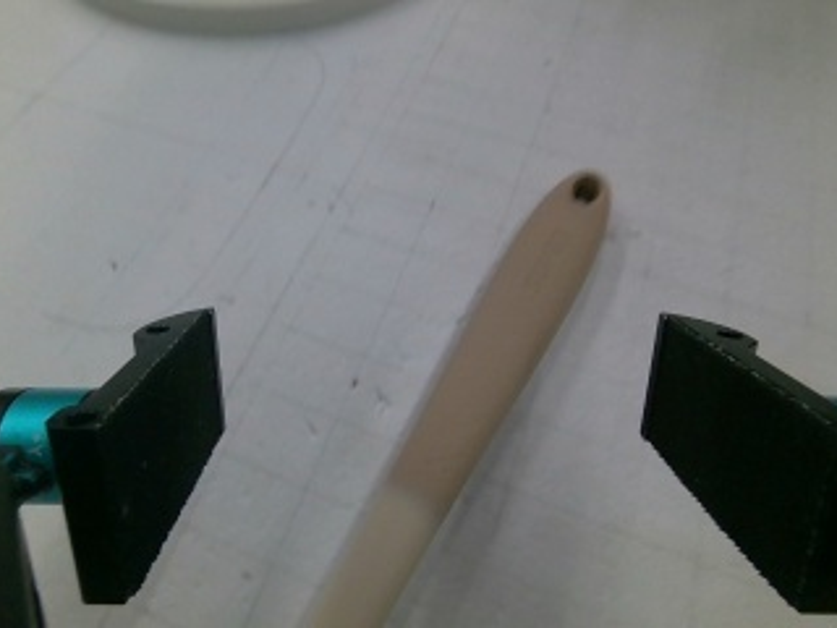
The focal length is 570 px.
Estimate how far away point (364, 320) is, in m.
0.168
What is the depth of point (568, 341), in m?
0.165
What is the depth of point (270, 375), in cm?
15.9
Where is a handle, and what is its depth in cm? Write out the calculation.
Position in the image: (477, 393)
Edges: (430, 387), (498, 426)
Size in the image = √((498 − 430)² + (426 − 387)²) = 78 px
Actual size ≈ 2.0 cm
Depth = focal length × actual size ÷ size in the image = 570 × 2.0 ÷ 78 = 14.6 cm
